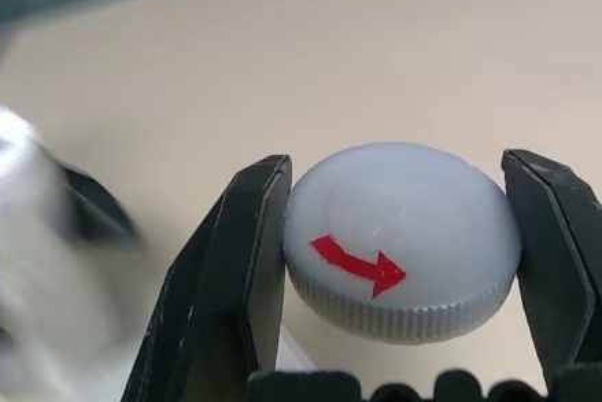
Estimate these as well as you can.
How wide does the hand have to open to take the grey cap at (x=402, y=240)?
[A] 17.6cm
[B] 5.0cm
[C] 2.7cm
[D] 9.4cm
[B] 5.0cm
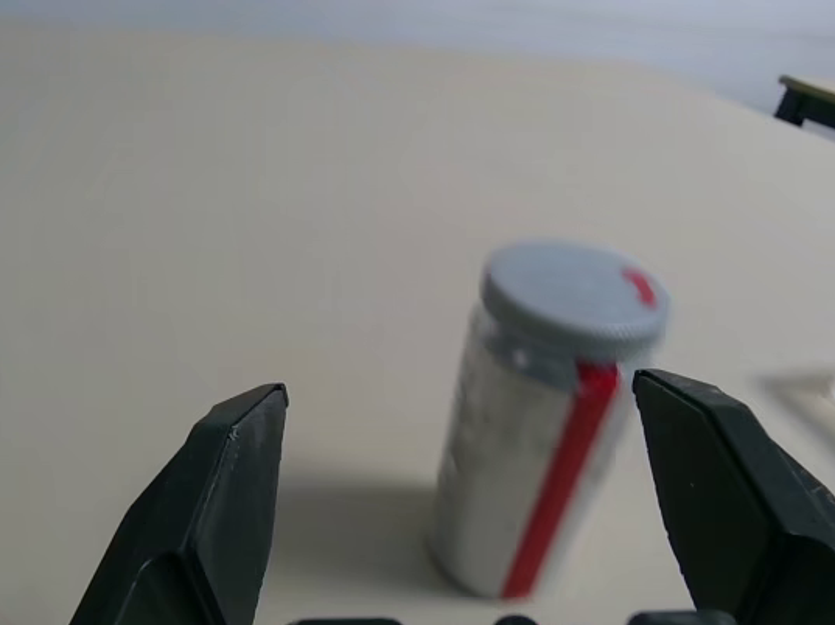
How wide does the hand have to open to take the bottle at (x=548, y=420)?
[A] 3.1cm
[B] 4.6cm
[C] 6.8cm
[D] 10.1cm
[B] 4.6cm
